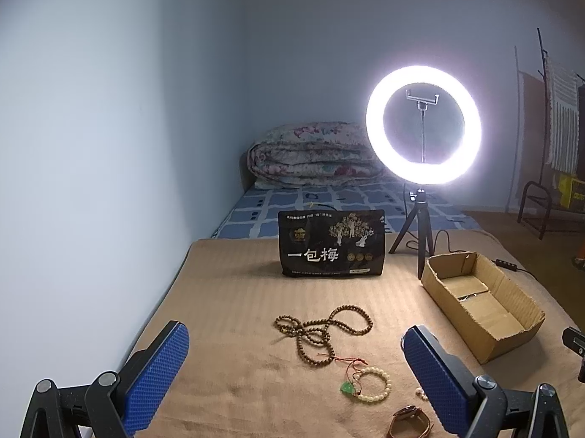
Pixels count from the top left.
<question>If you read the photo like a line of English text, does the brown watch come before or after the middle? Format: JSON</question>
<answer>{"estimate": "after"}</answer>
<question>Would shoving the brown watch rightward bring it closer to the middle of the picture? Format: JSON</question>
<answer>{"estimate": "no"}</answer>
